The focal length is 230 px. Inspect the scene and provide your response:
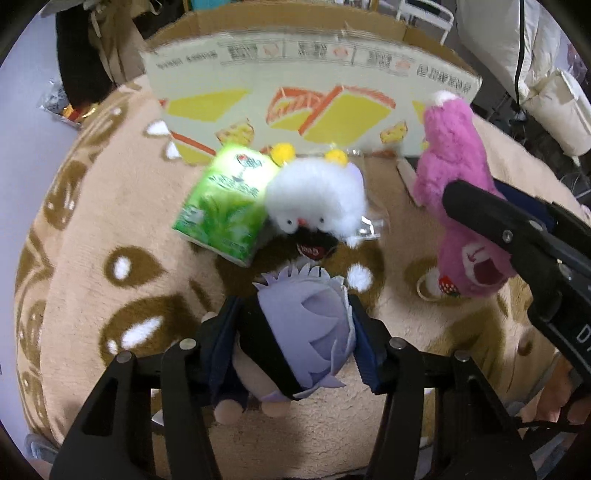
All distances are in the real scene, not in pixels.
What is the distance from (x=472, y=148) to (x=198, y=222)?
154 mm

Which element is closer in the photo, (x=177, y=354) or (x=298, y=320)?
(x=177, y=354)

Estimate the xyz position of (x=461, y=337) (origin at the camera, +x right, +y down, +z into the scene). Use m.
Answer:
(0.143, 0.081, 0.140)

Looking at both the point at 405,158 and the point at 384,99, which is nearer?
the point at 384,99

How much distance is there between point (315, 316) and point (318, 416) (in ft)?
0.29

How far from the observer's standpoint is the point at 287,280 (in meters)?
0.11

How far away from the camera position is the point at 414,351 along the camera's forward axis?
0.07 metres

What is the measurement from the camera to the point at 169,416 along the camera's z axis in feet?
0.13

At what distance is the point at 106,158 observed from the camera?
0.587 ft

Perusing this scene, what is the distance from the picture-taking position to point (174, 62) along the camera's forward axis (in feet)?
0.30

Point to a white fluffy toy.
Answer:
(318, 199)

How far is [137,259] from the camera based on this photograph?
14.3 centimetres

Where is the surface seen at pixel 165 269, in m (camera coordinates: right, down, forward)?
(-0.089, 0.020, 0.143)

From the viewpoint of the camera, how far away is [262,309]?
0.313 ft

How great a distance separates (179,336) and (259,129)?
161 millimetres

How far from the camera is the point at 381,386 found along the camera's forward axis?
0.06 m

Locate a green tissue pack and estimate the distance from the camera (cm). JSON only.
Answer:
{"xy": [221, 207], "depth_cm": 13.2}

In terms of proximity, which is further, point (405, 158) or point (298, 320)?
point (405, 158)

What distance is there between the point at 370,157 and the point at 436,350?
6.84 inches
